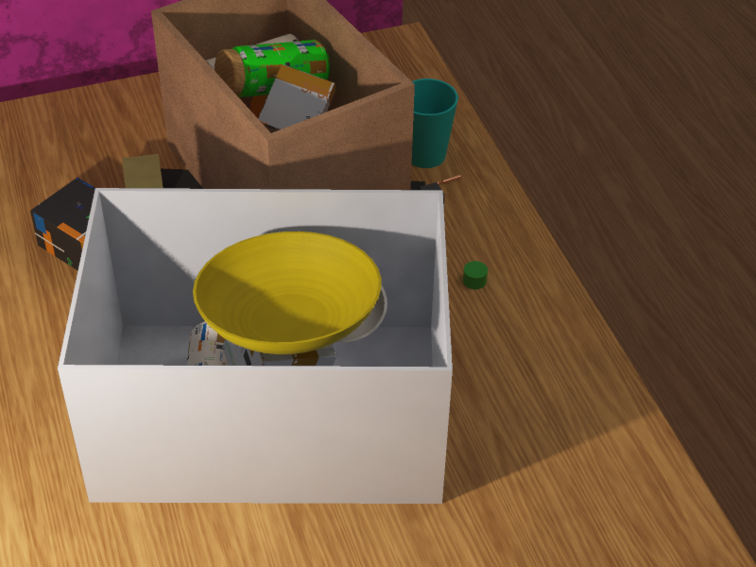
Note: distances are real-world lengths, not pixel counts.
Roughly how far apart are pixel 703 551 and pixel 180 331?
25.74 inches

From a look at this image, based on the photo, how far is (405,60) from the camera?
204.6cm

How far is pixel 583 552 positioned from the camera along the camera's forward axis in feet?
4.764

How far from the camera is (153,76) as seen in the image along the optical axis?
2.013m

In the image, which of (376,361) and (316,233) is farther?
(376,361)

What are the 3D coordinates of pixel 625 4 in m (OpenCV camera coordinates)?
(0.634, -0.716, 3.549)

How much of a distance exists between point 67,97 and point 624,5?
1954 mm

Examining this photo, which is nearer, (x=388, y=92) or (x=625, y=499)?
(x=625, y=499)

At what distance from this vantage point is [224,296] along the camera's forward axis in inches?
58.33

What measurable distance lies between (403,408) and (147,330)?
0.419 meters

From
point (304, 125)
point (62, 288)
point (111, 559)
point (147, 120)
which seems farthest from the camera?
point (147, 120)

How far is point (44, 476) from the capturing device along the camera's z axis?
1.512 metres

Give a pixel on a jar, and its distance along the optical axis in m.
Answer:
[266,63], 1.715 m

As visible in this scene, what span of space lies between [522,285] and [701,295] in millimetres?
1203

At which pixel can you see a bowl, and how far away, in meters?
[287, 291], 1.507 meters

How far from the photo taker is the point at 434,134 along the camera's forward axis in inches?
71.91

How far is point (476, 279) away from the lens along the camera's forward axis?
170.6 cm

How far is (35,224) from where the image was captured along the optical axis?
173.0 centimetres

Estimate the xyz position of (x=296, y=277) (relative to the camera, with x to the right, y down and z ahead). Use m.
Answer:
(-0.090, -0.007, 1.518)
